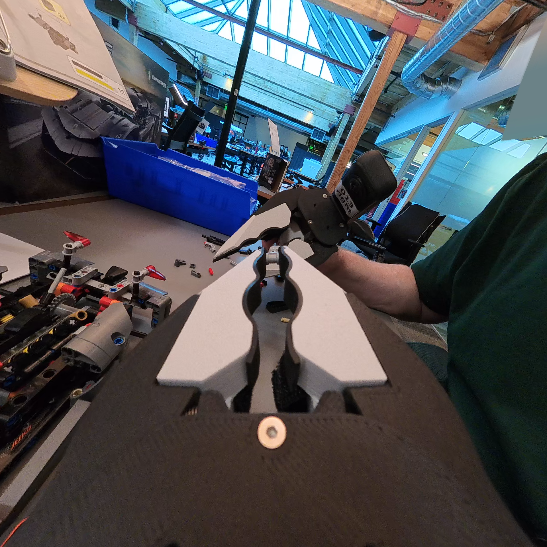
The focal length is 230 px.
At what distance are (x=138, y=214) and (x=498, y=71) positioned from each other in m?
4.602

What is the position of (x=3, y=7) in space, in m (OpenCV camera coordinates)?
(-0.215, -0.212, 0.183)

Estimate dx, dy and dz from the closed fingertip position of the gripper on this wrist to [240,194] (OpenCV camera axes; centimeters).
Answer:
(-6.4, -13.8, 29.3)

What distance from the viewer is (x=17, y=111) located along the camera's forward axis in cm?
28.1

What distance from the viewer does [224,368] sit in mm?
66

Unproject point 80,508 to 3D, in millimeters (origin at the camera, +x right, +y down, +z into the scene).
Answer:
(-33, 41, 40)

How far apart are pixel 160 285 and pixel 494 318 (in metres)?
0.384

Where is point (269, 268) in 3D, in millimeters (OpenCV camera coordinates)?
(-4, -5, 241)

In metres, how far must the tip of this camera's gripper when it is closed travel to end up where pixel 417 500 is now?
0.127

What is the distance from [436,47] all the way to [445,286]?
3917 millimetres

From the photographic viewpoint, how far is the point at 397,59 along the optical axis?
13.792ft

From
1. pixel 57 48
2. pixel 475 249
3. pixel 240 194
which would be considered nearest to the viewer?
pixel 57 48

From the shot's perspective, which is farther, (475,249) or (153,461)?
(475,249)

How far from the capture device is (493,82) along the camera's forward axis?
2.873m

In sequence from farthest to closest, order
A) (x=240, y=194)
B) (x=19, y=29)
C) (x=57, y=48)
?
1. (x=240, y=194)
2. (x=57, y=48)
3. (x=19, y=29)

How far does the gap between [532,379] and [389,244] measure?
2.742m

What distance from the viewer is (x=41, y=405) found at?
0.431 ft

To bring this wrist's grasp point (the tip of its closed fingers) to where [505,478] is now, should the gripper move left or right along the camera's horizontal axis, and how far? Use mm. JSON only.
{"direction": "right", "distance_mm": 207}

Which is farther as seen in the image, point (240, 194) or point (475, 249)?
point (240, 194)

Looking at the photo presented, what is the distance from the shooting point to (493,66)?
2921 mm

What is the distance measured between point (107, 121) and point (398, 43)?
175.60 inches

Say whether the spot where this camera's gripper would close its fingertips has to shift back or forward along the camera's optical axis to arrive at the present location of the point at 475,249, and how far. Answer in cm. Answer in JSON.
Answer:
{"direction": "forward", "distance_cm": 15.8}

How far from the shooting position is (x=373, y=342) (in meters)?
0.074

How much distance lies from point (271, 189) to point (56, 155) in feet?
5.611

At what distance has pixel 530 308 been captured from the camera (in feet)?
0.732

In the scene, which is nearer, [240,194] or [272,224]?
[272,224]

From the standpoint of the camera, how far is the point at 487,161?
290.4 centimetres
